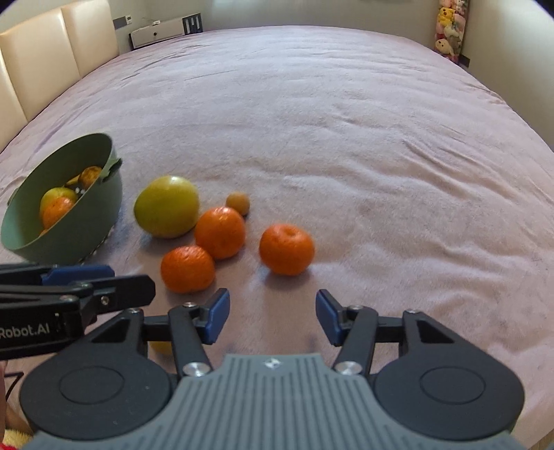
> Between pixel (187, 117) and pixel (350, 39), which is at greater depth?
Pixel (350, 39).
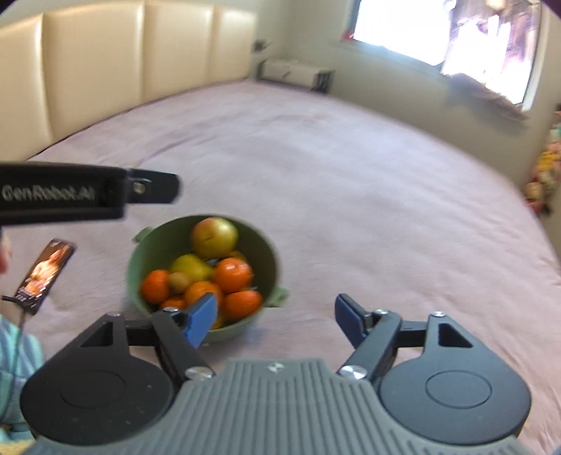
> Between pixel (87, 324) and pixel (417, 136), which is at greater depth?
Pixel (417, 136).
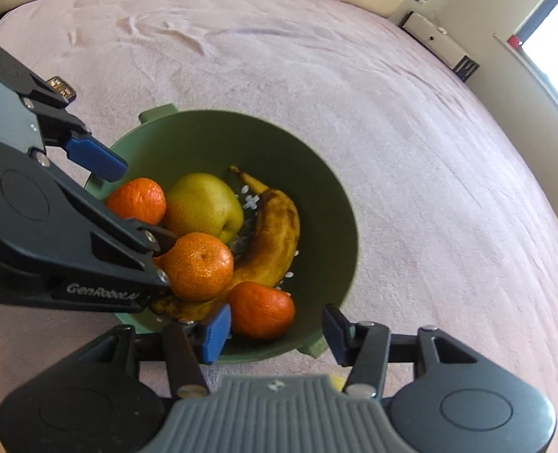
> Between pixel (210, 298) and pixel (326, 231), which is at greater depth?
Pixel (326, 231).
